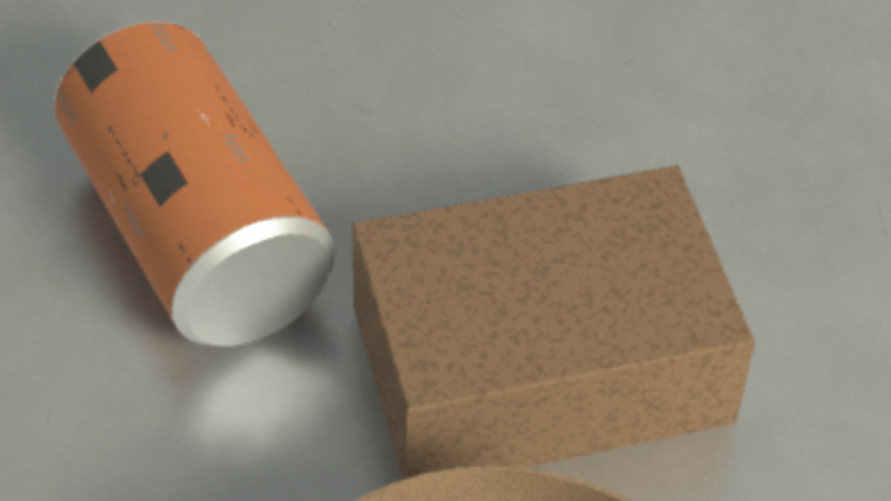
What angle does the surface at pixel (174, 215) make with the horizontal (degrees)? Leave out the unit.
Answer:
37
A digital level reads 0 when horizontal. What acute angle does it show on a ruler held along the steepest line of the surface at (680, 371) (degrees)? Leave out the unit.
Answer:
90
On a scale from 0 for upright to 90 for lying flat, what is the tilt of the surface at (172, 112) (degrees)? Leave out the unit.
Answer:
87
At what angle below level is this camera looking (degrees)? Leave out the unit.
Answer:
51
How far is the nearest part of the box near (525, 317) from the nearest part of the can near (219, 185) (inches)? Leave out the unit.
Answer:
0.3
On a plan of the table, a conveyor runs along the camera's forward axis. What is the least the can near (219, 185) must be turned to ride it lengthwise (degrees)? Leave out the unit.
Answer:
30
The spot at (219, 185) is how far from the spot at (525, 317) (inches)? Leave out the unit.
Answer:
4.8
